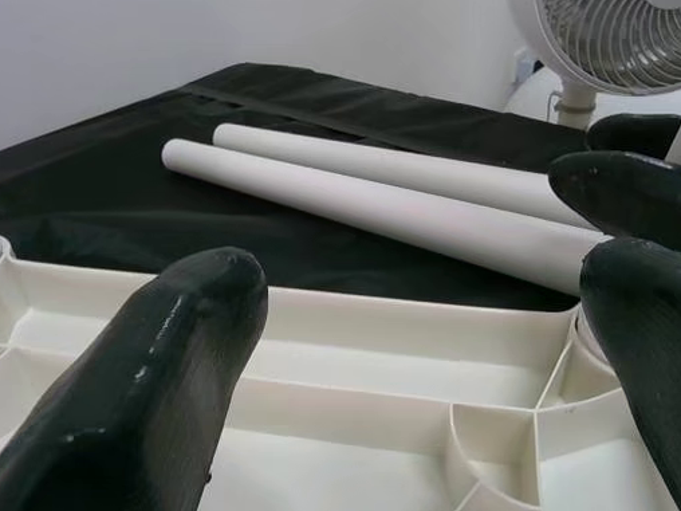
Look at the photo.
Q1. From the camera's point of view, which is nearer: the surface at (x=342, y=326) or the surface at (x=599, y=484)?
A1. That would be the surface at (x=599, y=484).

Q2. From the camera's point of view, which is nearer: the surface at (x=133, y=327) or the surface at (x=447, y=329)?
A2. That would be the surface at (x=133, y=327).

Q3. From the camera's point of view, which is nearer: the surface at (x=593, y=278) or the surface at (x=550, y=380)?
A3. That would be the surface at (x=593, y=278).

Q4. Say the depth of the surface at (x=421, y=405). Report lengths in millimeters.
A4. Estimated at 194 mm.

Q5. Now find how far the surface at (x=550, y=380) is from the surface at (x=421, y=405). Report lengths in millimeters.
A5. approx 60 mm

